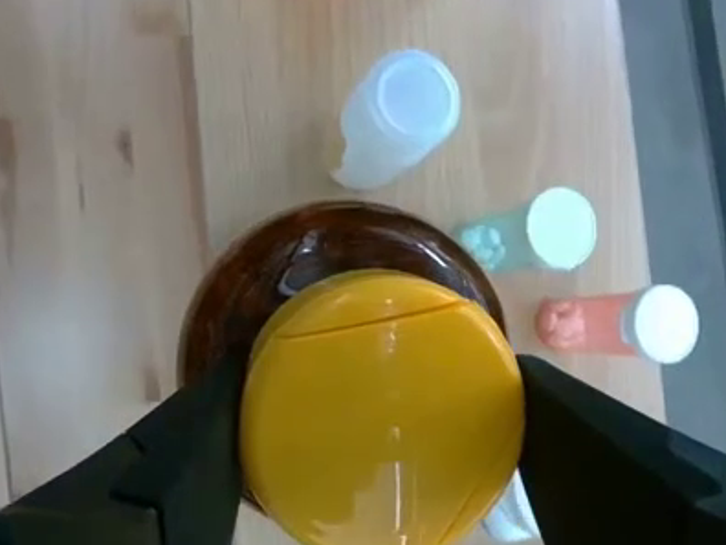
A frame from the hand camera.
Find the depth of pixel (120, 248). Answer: About 353 millimeters
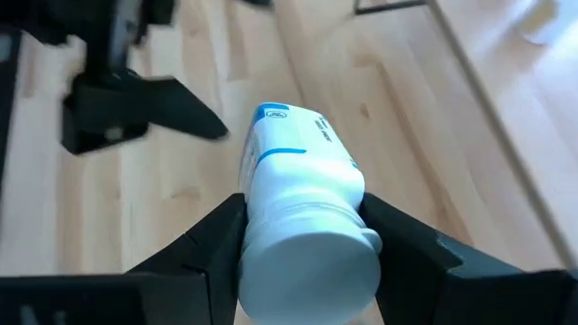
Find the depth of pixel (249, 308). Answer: About 79 millimeters
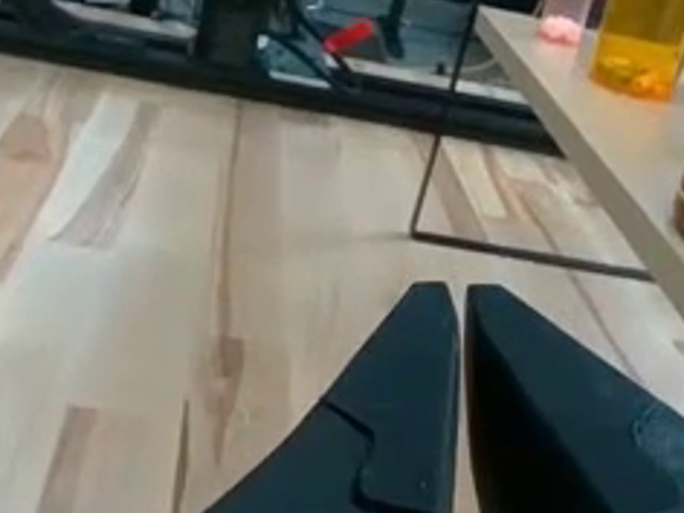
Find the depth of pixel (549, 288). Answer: About 557 millimeters
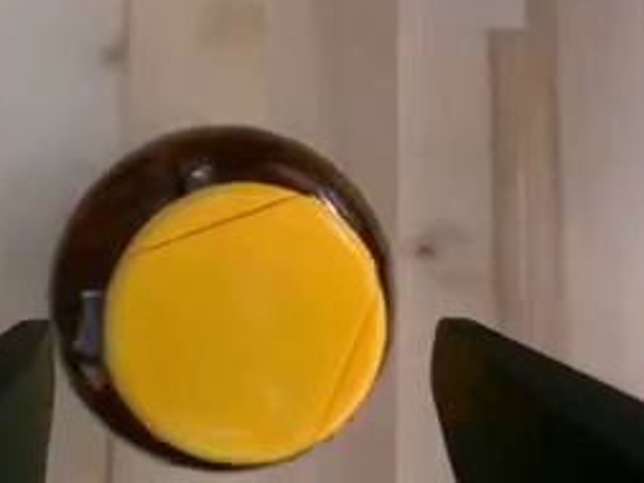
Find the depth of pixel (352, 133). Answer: About 277 millimeters
